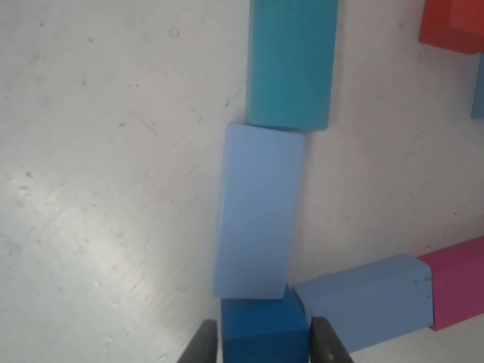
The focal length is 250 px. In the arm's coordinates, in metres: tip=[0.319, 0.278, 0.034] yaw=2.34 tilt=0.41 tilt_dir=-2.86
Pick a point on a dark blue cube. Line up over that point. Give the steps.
Dark blue cube: pixel (261, 343)
Going straight down, the gripper lands at: (248, 324)
Error right in the image ≈ 0.001 m
Error up in the image ≈ 0.005 m (as if seen from straight overhead; perspective puts the point's pixel below the landing spot)
Image right, in the arm's axes = (cos(yaw), sin(yaw)) = (cos(2.34), sin(2.34)) = (-0.696, 0.718)
Image up, in the arm's axes = (-sin(yaw), cos(yaw)) = (-0.718, -0.696)
Move = error right · image right + error up · image up = 0.001 · (-0.696, 0.718) + 0.005 · (-0.718, -0.696) = (-0.004, -0.003) m
Goal = tip + move = (0.319, 0.278) + (-0.004, -0.003) = (0.315, 0.275) m
Distance to move = √((-0.004)² + (-0.003)²) = 0.005 m
Lined up to begin with (within 0.02 m)? 0.005 < 0.02, so yes
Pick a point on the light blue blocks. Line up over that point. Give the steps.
Light blue blocks: pixel (256, 211)
Going straight down, the gripper lands at: (248, 324)
Error right in the image ≈ 0.002 m
Error up in the image ≈ 0.041 m
Image right, in the arm's axes = (cos(yaw), sin(yaw)) = (cos(2.34), sin(2.34)) = (-0.696, 0.718)
Image up, in the arm's axes = (-sin(yaw), cos(yaw)) = (-0.718, -0.696)
Move = error right · image right + error up · image up = 0.002 · (-0.696, 0.718) + 0.041 · (-0.718, -0.696) = (-0.031, -0.027) m
Goal = tip + move = (0.319, 0.278) + (-0.031, -0.027) = (0.288, 0.251) m
Distance to move = √((-0.031)² + (-0.027)²) = 0.041 m
Lined up to begin with (within 0.02 m)? 0.041 ≥ 0.02, so no
